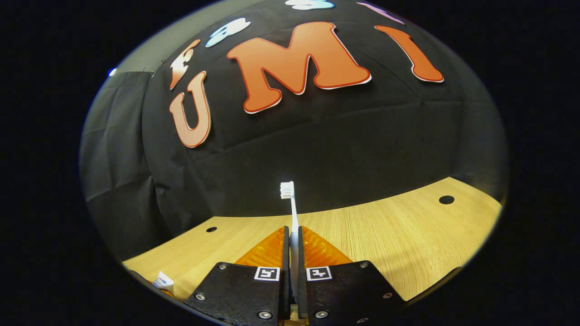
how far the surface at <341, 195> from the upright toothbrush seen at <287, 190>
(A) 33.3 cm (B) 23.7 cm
A
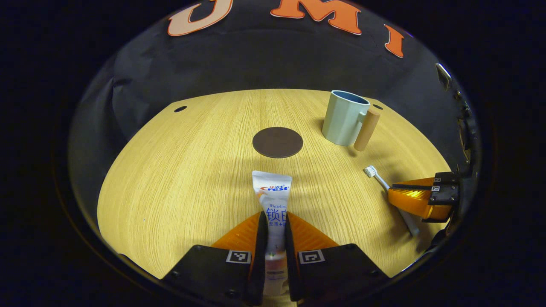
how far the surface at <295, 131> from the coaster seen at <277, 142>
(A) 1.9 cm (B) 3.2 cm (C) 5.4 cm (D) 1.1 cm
C
